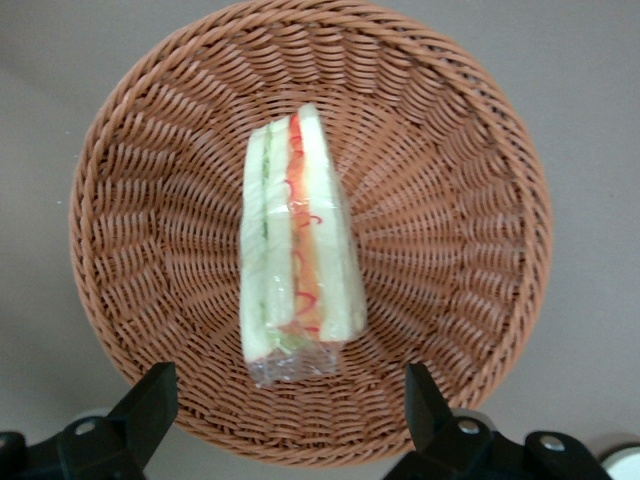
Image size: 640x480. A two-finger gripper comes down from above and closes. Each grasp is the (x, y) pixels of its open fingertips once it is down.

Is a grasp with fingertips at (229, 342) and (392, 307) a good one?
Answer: Yes

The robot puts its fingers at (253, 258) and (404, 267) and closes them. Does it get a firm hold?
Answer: No

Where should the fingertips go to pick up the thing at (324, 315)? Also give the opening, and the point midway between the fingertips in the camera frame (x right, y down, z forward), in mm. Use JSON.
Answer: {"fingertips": [[230, 288], [369, 265]], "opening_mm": 71, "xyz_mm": [-12, 16, 192]}

